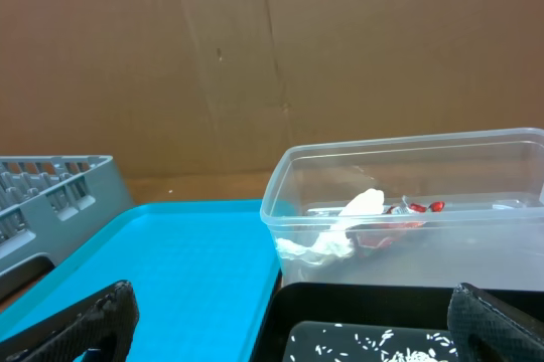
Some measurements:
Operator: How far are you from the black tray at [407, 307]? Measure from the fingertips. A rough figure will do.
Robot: Distance is 9 inches.
